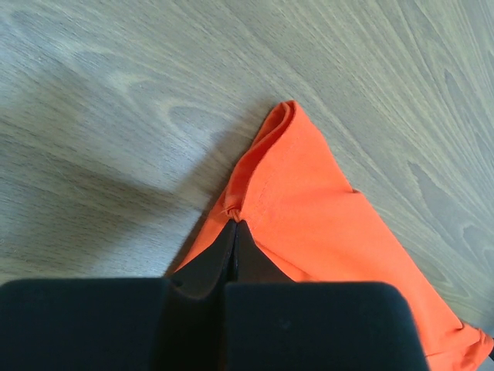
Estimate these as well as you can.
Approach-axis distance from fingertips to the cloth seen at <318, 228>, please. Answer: 0.03 metres
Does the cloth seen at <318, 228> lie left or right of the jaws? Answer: right
